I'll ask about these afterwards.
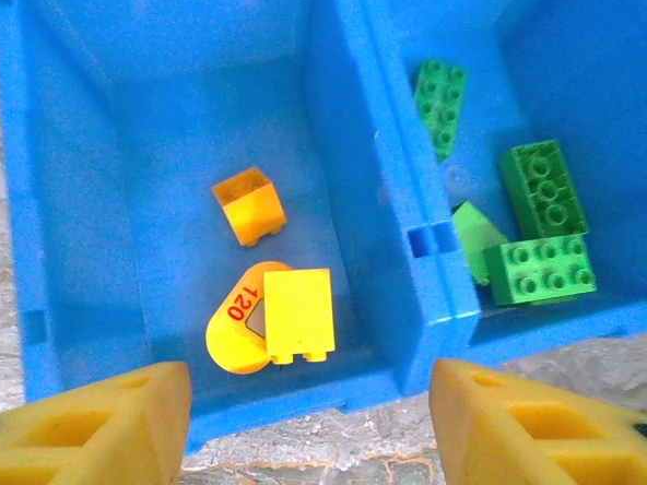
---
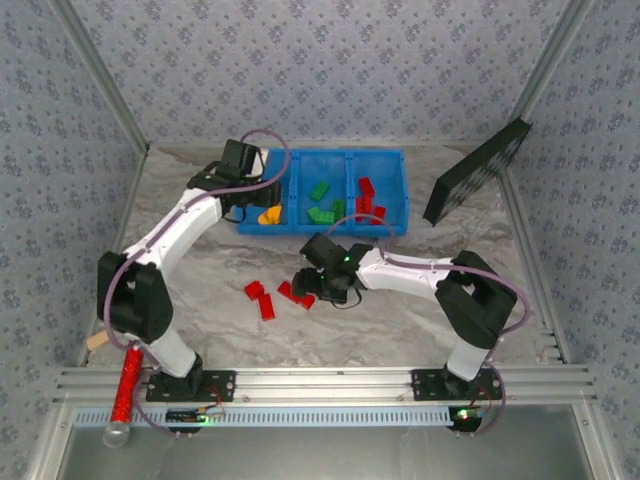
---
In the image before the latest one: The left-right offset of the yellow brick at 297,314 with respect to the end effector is 0.5 centimeters left.
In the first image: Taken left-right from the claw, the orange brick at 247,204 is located 3.4 centimeters left.
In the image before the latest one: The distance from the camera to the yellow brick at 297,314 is 19.9 centimeters.
